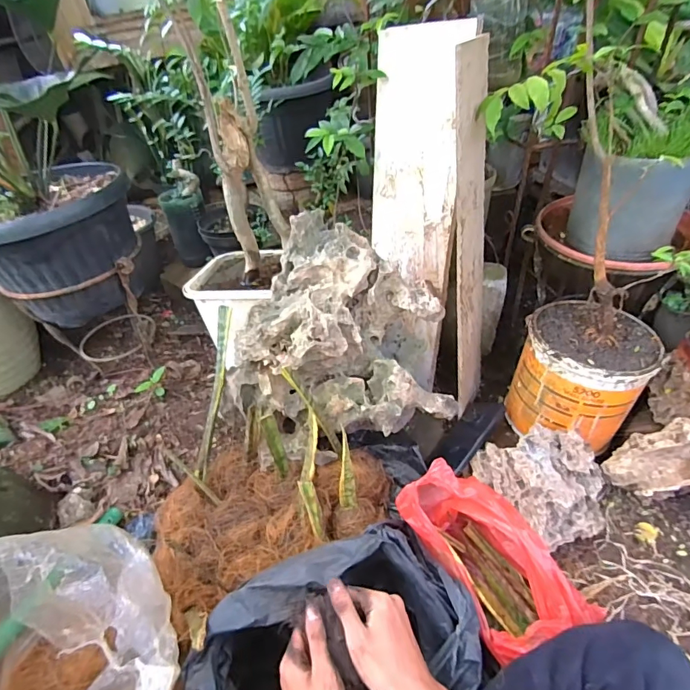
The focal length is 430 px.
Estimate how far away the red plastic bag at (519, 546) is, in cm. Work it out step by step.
Endpoints: (416, 480), (553, 637)
True span ≈ 26.9 cm
Span in pixels = √((553 - 416)² + (637 - 480)²) = 208 px
Distance from the camera = focal length × true span / span in pixels = 430 × 26.9 / 208 = 55.6 cm
